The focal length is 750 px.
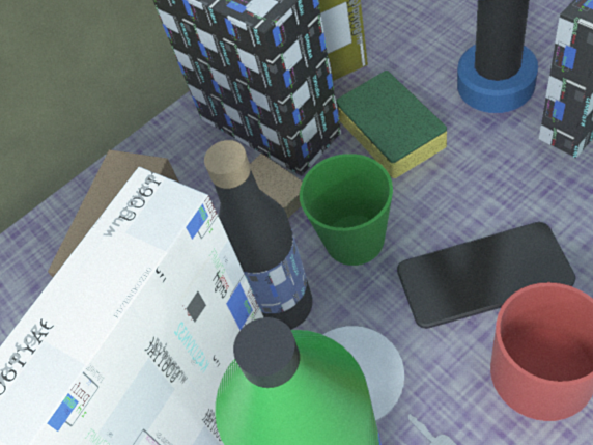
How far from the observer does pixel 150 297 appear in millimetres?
425

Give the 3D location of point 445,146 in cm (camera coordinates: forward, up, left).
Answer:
(78.2, 7.8, -15.3)

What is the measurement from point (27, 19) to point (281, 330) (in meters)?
0.659

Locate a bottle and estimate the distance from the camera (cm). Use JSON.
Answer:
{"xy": [295, 401], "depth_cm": 37.4}

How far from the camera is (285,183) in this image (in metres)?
0.768

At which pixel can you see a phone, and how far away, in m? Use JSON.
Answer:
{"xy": [481, 274], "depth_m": 0.694}

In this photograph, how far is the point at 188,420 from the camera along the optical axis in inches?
20.76

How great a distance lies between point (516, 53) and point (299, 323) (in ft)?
1.122

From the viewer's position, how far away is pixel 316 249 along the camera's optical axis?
0.745m

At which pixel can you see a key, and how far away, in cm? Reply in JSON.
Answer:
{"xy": [438, 443], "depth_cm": 62.4}

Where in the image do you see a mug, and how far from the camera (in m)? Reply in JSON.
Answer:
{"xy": [557, 351], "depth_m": 0.649}

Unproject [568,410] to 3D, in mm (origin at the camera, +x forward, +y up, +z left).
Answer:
(604, -148, -215)

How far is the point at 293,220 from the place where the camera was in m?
0.768

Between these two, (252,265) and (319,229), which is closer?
(252,265)

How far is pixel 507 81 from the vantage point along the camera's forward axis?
775 mm

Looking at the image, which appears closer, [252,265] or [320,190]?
[252,265]

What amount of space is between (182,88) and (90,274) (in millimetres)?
723

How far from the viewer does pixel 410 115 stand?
2.542 feet

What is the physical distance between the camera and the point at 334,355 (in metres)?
0.410

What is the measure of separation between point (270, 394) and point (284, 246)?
0.241 metres
